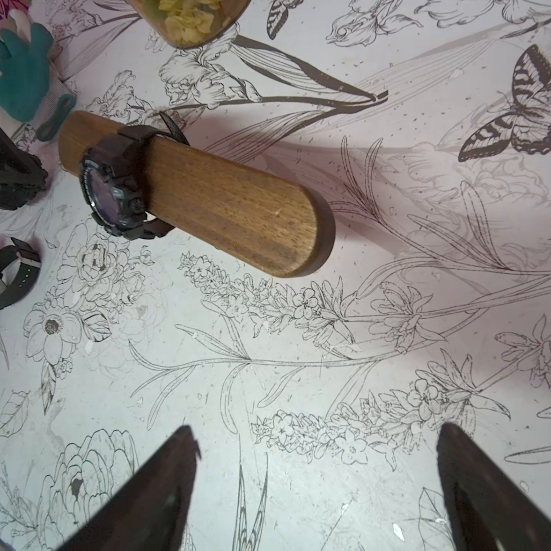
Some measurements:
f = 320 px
Please estimate the fingertips' distance from the black watch at column 113, row 163. In mm, please. Just the number.
=> 194
